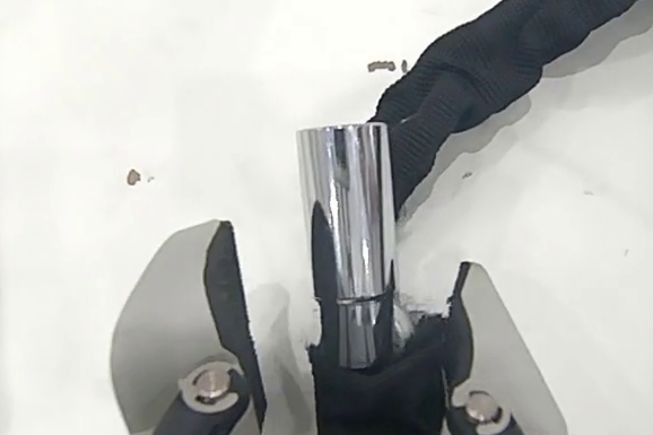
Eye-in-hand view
width (the chrome cylinder) = 1.7 cm.
the chrome cylinder measured length = 4.9 cm.
camera range to the chrome cylinder = 10.8 cm.
